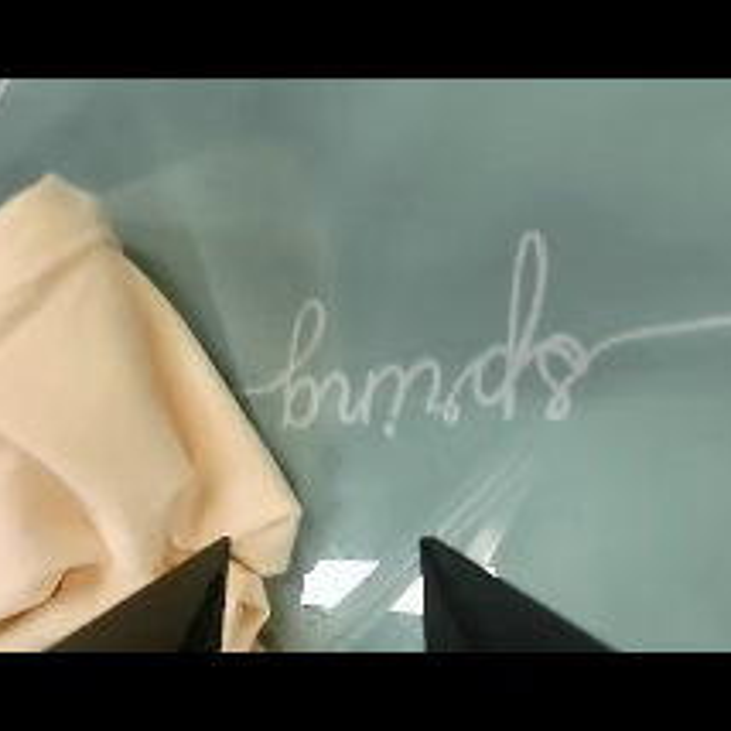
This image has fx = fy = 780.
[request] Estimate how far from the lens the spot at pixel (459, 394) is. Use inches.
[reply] Approx. 8.3 inches
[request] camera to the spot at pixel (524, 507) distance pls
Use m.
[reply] Approx. 0.211 meters
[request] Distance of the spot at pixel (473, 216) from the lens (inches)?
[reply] Approx. 7.5 inches
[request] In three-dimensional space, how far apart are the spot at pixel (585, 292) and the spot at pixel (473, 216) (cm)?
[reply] Approx. 3.2 centimeters
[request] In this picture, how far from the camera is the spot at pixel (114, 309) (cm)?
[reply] Approx. 24.3 centimeters
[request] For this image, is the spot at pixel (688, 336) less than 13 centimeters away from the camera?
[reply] No
